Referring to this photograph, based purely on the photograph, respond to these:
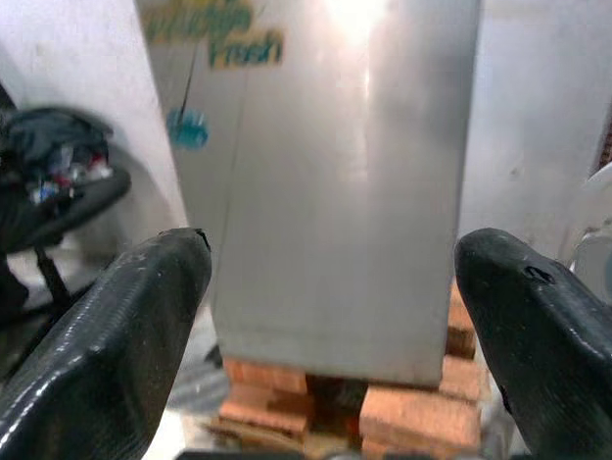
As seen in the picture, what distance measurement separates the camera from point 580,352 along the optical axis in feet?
0.195

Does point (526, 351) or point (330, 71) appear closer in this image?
point (526, 351)

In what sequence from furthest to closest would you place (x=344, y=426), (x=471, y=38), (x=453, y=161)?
(x=344, y=426) > (x=453, y=161) > (x=471, y=38)

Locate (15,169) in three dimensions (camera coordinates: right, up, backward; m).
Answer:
(-0.743, 0.155, -1.009)

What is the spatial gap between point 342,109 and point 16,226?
0.835 metres

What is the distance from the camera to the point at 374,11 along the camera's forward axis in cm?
45.4

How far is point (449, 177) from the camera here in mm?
537

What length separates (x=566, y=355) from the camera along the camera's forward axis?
0.062 meters

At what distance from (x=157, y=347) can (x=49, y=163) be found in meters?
1.230

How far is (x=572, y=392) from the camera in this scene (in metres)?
0.062

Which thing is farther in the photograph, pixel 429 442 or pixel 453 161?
pixel 429 442

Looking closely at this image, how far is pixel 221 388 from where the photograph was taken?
3.435ft

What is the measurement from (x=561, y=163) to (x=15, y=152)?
134.9 centimetres

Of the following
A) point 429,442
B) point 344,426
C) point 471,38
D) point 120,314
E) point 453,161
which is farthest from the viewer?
point 344,426

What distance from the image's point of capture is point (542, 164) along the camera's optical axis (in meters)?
0.891

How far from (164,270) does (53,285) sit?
4.434 feet

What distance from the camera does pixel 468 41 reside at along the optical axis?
17.81 inches

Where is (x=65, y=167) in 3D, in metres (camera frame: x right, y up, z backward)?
(-0.676, 0.175, -1.108)

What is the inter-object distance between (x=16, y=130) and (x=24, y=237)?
1.196ft

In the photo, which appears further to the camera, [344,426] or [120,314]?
[344,426]

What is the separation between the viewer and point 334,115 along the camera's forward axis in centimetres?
52.7

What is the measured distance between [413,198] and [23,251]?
34.88 inches

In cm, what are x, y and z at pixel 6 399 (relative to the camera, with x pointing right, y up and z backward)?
(-4.0, -2.2, -5.2)
